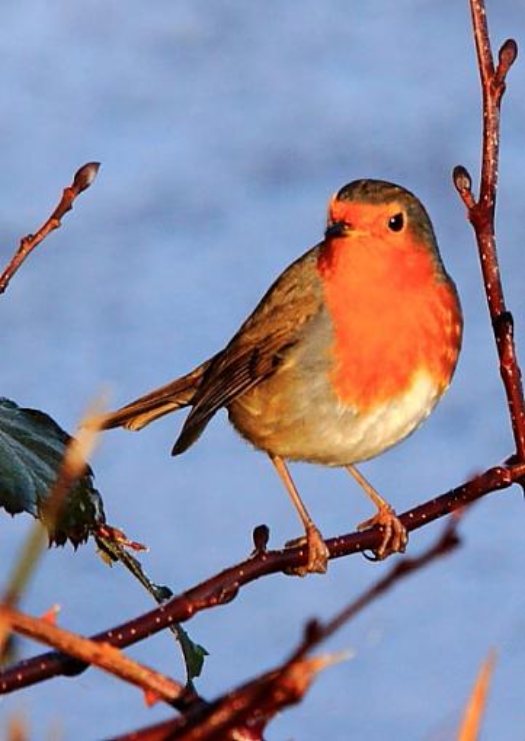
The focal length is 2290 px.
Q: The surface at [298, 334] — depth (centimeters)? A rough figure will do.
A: 72
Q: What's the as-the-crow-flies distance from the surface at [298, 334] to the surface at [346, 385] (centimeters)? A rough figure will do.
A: 3
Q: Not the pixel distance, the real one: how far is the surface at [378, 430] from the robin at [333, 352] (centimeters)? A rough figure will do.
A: 3
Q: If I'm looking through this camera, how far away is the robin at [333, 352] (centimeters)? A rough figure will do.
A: 70
